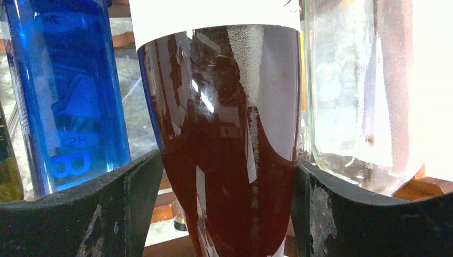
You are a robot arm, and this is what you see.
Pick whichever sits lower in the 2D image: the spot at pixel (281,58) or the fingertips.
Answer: In the 2D image, the fingertips appear lower than the spot at pixel (281,58).
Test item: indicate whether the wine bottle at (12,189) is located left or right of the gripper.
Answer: With the gripper as reference, the wine bottle at (12,189) sits to the left.
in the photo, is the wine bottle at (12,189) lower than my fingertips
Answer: Yes.
